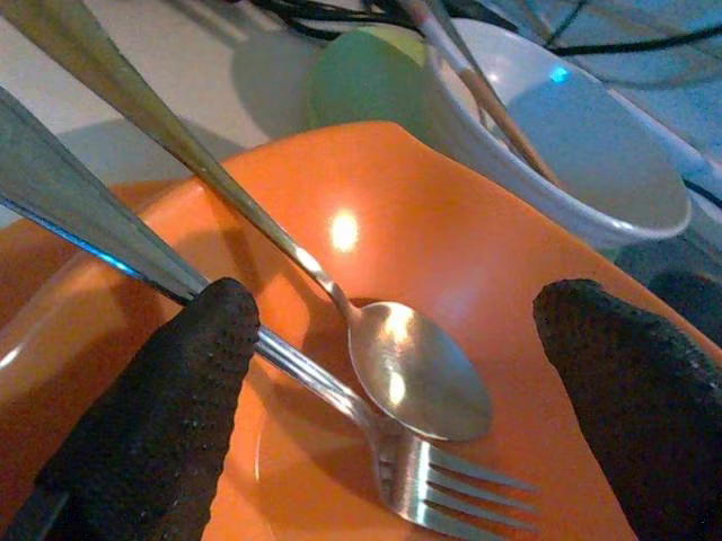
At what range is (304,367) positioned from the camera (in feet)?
0.40

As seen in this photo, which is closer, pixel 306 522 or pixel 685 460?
pixel 685 460

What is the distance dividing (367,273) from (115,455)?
11.5cm

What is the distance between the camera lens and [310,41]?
0.30 metres

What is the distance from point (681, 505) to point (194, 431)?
69 millimetres

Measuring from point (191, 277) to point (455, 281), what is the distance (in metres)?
0.10

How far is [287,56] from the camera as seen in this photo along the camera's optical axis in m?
0.28

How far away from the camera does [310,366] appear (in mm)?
125

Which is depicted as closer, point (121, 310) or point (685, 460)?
point (685, 460)

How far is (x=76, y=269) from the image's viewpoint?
8.7 cm

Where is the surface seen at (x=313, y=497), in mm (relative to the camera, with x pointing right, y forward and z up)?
(-14, 126, -62)

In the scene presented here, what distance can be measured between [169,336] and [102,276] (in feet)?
0.09

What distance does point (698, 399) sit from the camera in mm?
60

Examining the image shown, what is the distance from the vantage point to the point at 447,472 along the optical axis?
137 millimetres

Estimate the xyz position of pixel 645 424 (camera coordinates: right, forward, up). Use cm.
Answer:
(4.3, 6.9, -2.3)

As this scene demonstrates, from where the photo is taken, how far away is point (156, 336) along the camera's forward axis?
2.94 inches

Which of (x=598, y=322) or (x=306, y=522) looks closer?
(x=598, y=322)

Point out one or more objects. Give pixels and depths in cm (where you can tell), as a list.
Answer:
- spoon (417, 373): 14.9 cm
- fork (405, 473)
